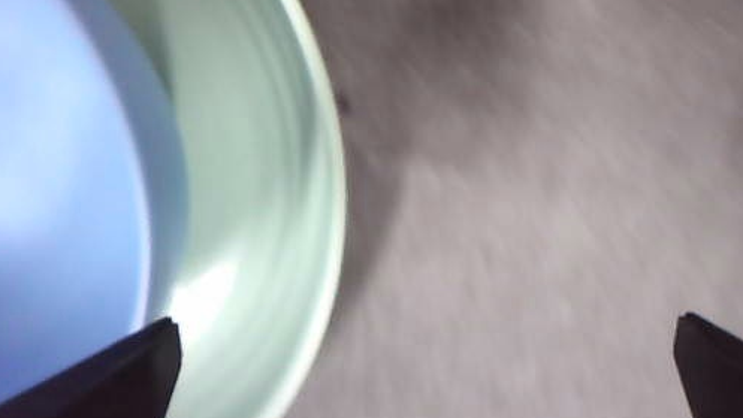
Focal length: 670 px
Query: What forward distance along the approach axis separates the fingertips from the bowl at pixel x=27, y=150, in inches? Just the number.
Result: 3
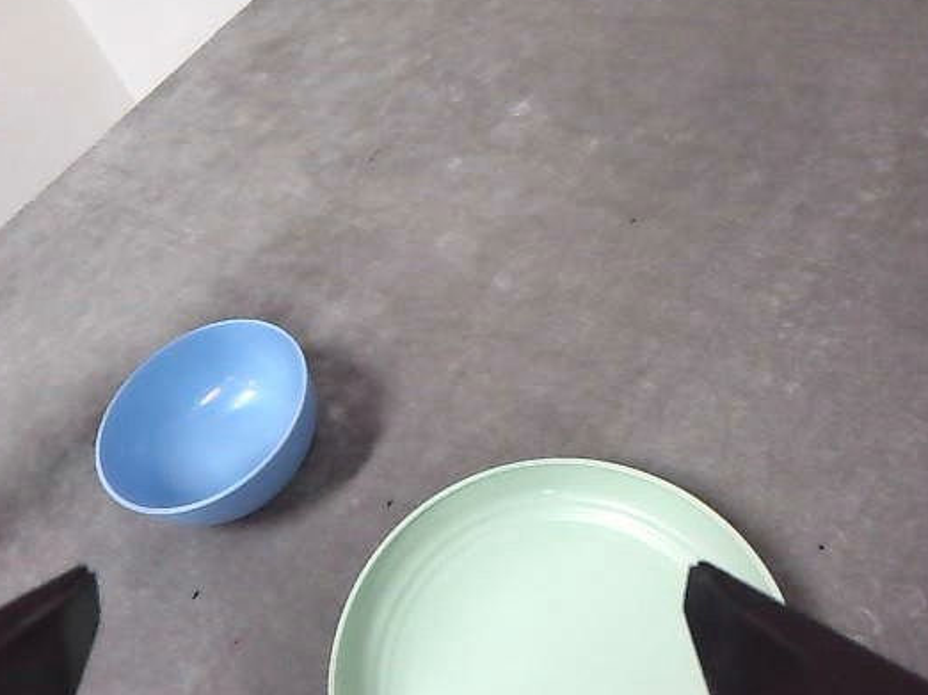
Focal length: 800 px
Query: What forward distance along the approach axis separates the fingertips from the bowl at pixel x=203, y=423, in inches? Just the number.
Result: 15
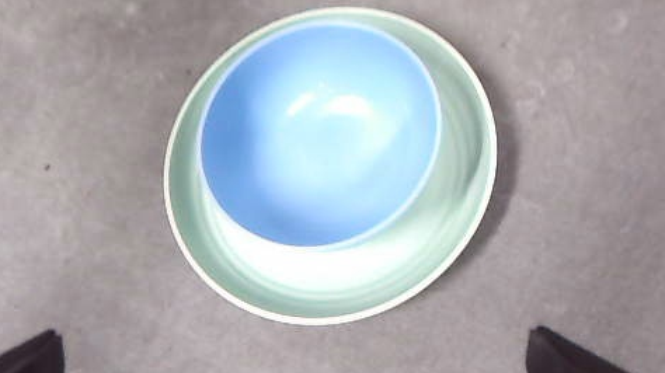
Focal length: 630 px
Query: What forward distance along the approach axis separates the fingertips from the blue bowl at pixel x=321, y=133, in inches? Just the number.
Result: 11
